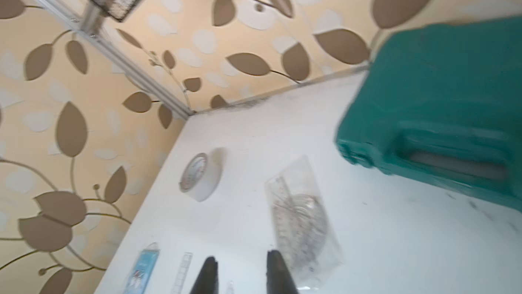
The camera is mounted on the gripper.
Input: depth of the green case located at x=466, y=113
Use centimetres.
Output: Approximately 23.9 cm.
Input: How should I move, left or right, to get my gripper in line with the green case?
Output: Right.
